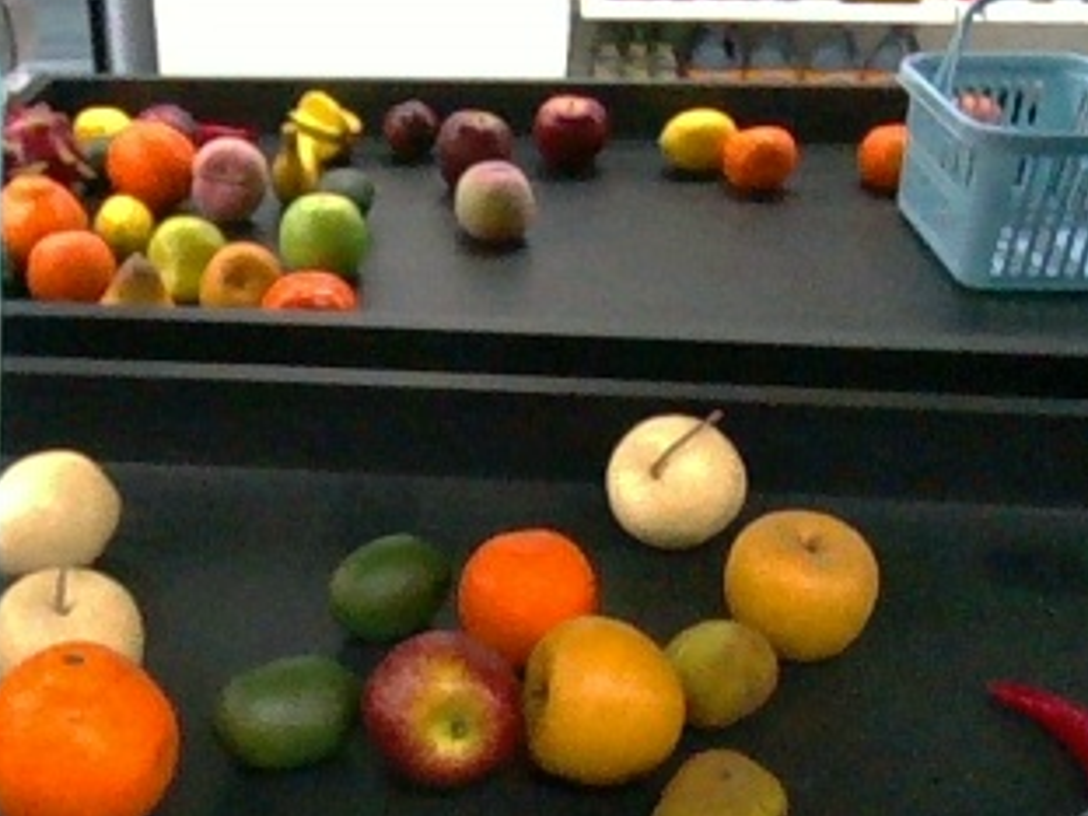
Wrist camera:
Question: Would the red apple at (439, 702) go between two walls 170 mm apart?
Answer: Yep.

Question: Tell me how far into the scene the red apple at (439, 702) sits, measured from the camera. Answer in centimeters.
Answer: 70.4 cm from the camera.

